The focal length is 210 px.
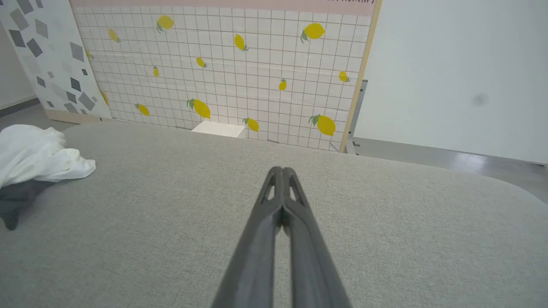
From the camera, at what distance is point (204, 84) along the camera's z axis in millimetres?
939

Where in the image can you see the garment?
(34, 154)

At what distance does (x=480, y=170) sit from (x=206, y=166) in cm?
125.3

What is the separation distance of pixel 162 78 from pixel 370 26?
88.0 cm

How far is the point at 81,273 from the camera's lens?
20.4cm

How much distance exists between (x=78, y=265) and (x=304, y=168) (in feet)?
1.046

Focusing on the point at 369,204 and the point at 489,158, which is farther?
the point at 489,158

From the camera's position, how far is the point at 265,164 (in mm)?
373

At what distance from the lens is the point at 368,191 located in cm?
32.5

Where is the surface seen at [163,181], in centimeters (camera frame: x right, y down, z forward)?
(-16.7, 4.4, 32.1)

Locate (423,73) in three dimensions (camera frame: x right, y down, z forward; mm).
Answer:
(643, -338, 884)

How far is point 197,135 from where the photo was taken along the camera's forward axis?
1.535 ft

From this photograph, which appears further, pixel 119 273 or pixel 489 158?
pixel 489 158

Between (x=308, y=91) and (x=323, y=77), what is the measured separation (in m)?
0.080

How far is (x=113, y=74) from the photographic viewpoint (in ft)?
3.323

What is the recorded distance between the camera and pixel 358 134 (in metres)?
1.091

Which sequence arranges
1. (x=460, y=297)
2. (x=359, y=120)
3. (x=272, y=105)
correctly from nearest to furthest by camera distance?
(x=460, y=297), (x=272, y=105), (x=359, y=120)

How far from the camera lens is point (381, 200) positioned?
31.1 centimetres
